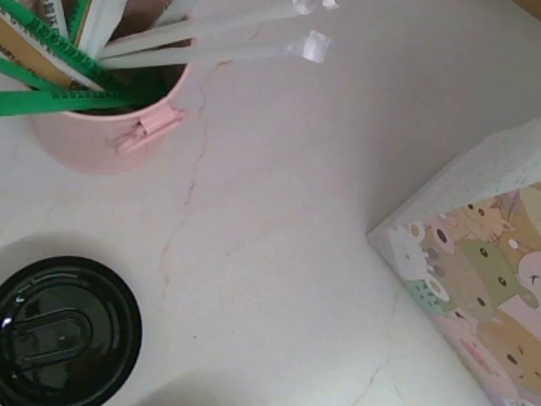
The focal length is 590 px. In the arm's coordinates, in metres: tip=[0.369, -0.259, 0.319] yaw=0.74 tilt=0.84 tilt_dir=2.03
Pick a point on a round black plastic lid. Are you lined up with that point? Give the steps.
Round black plastic lid: pixel (60, 336)
Where the gripper would land if lowered straight down: (142, 348)
Gap right in the image: about -0.049 m
Gap up in the image: about 0.007 m
Image right, in the arm's axes = (cos(yaw), sin(yaw)) = (cos(0.74), sin(0.74)) = (0.738, 0.674)
Image up, in the arm's axes = (-sin(yaw), cos(yaw)) = (-0.674, 0.738)
Move = gap right * image right + gap up * image up = -0.049 * (0.738, 0.674) + 0.007 * (-0.674, 0.738) = (-0.041, -0.028) m
Target = tip + move = (0.369, -0.259) + (-0.041, -0.028) = (0.328, -0.287) m
Length of the move = sqrt((-0.041)^2 + (-0.028)^2) = 0.050 m
Lined up (within 0.02 m)? 0.050 >= 0.02, so no
